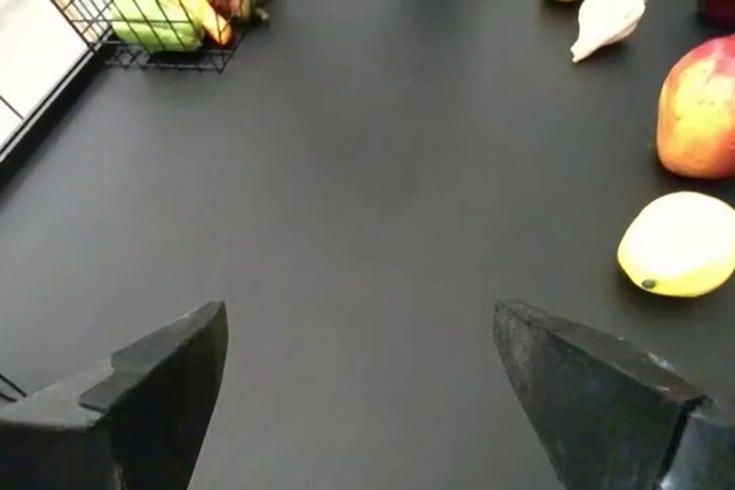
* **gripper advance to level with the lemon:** 12.8 cm.
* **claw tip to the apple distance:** 29.1 cm.
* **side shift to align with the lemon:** 18.8 cm to the right.
